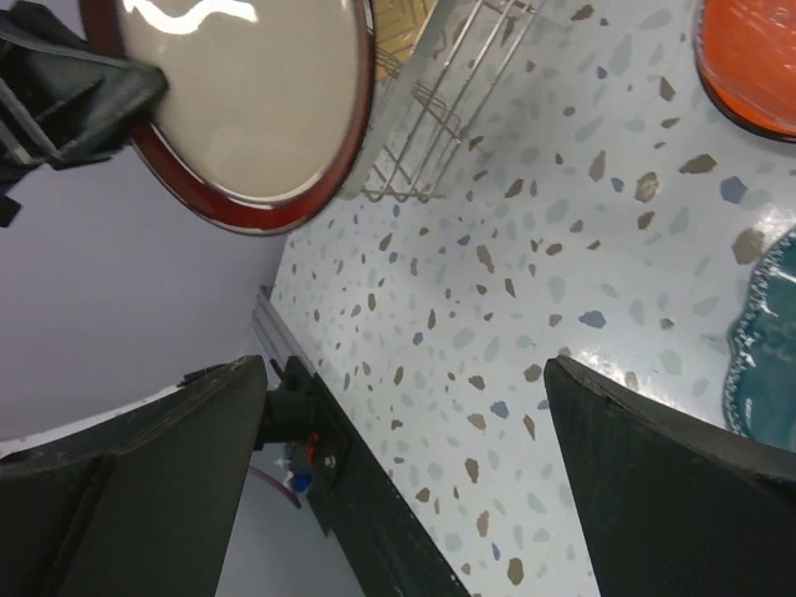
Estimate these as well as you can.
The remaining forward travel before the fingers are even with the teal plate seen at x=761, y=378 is 3.5 cm.
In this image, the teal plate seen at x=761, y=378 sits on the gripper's right.
